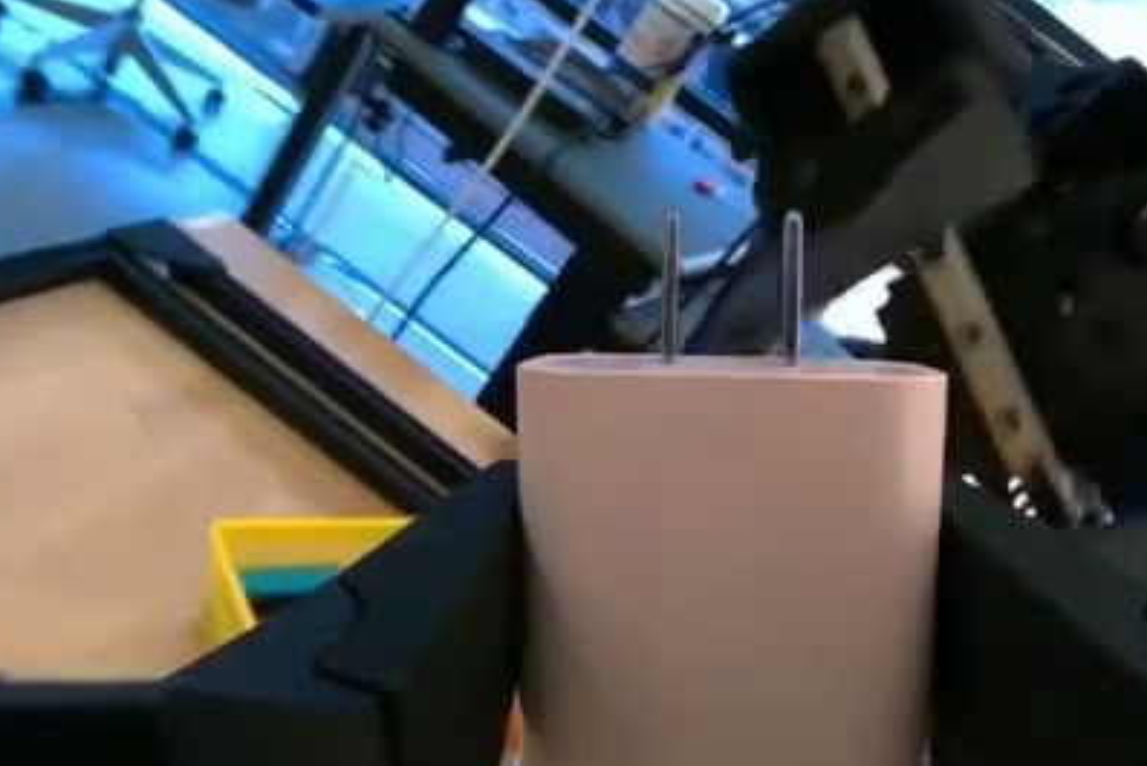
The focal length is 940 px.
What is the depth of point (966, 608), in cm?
8.8
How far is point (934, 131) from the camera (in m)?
0.18
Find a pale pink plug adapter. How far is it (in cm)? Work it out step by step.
Location: (732, 570)
Opposite edges: (527, 582), (934, 599)
Apparent size = √((934 - 527)² + (599 - 582)²) = 407 px
True size ≈ 3.9 cm
Distance from the camera = focal length × true size / apparent size = 940 × 3.9 / 407 = 9.0 cm
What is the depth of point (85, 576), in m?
0.44
